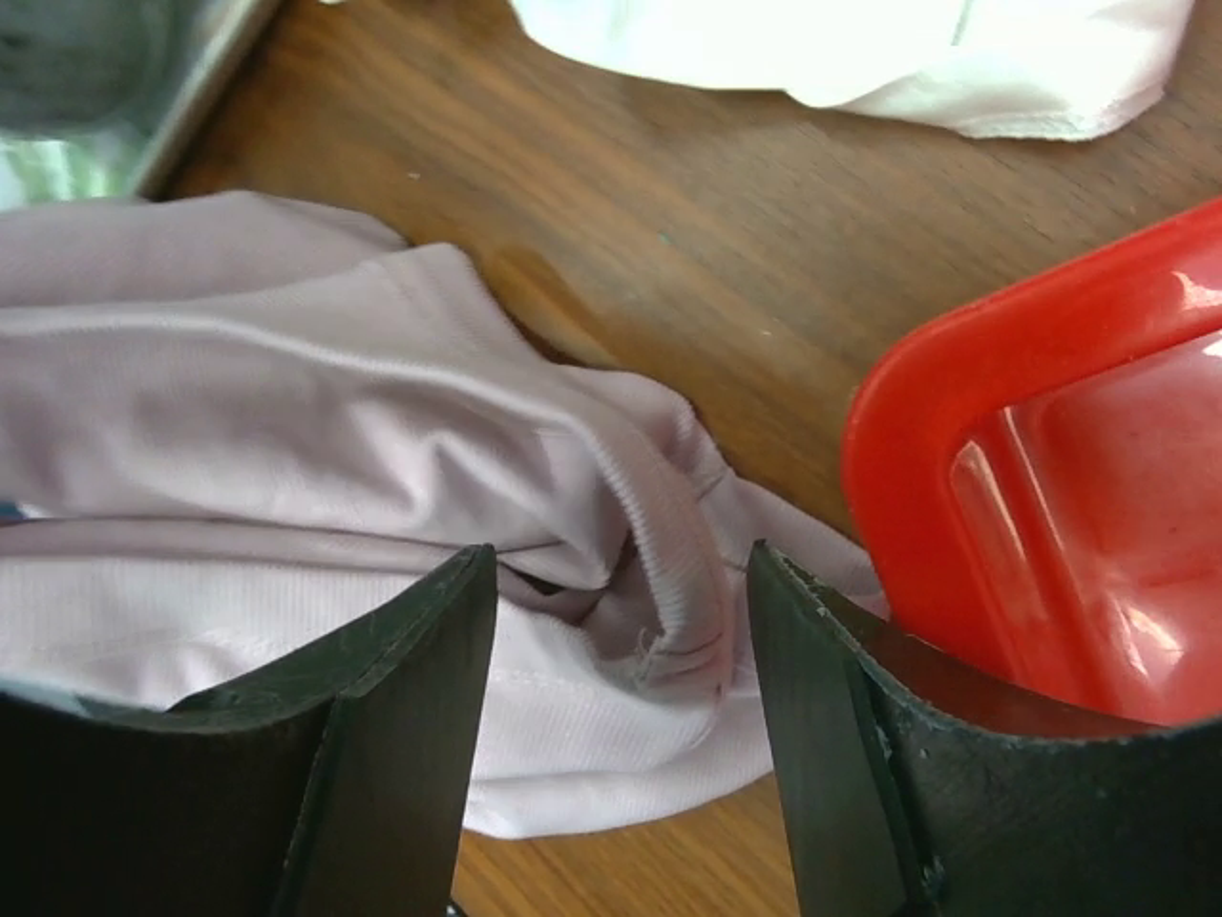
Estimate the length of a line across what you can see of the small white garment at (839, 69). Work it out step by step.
True span ≈ 10.3 cm
Opposite edges: (611, 69), (1171, 69)
Span in the image = 1171 - 611 = 560 px
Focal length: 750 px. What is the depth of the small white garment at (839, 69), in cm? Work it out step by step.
Depth = focal length × true span / span in the image = 750 × 10.3 / 560 = 13.8 cm
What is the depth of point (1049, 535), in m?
0.16
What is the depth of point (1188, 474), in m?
0.15
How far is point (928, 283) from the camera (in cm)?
16.4
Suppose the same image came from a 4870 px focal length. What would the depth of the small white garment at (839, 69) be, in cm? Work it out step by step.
Depth = focal length × true span / span in the image = 4870 × 10.3 / 560 = 89.6 cm
